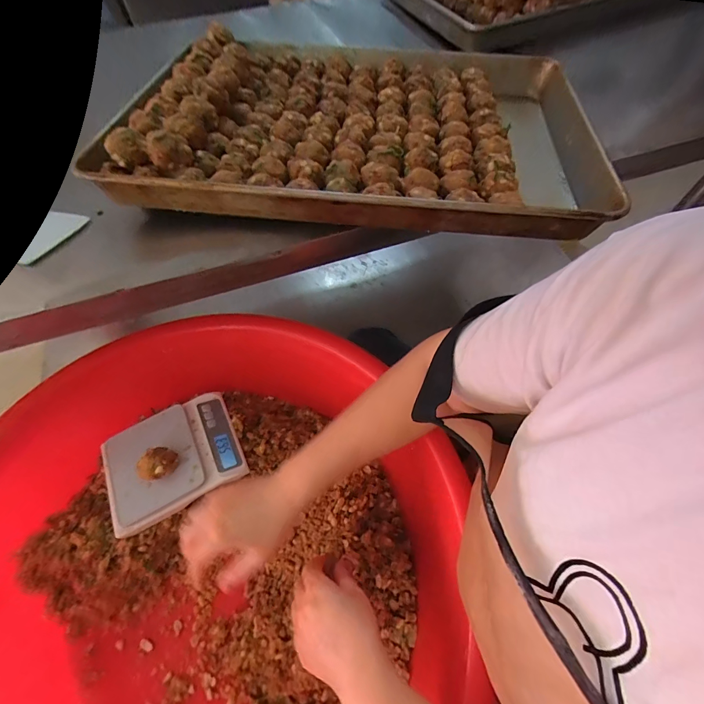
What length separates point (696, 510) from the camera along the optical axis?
5.83 inches

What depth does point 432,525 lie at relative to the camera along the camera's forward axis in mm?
441

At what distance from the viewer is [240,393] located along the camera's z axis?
0.617 meters

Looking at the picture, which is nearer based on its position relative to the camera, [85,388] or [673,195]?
[85,388]

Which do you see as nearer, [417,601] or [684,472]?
[684,472]

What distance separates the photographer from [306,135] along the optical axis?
18.18 inches

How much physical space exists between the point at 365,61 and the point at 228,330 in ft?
1.693

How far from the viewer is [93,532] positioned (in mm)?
478

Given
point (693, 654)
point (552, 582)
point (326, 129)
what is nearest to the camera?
point (693, 654)

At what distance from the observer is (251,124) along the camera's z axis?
46.1 cm

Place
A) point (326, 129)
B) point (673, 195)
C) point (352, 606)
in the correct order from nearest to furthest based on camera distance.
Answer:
1. point (352, 606)
2. point (326, 129)
3. point (673, 195)

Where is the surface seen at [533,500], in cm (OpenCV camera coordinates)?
(11.5, 9.4, 22.2)

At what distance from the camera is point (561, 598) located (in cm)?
19.9

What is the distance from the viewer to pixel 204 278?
0.418 m

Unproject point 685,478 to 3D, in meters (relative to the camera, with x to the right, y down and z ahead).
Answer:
(0.147, 0.056, 0.154)

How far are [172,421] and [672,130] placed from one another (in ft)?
3.360

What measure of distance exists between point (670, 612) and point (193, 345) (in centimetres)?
54.9

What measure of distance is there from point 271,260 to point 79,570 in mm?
501

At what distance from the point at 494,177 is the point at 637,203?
60.1 centimetres

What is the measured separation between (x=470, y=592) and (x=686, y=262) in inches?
11.24

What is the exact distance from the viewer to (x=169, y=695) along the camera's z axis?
0.456 metres

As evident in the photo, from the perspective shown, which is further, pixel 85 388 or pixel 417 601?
pixel 85 388

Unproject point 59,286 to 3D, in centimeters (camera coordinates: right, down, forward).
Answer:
(-33.5, -7.5, 39.9)
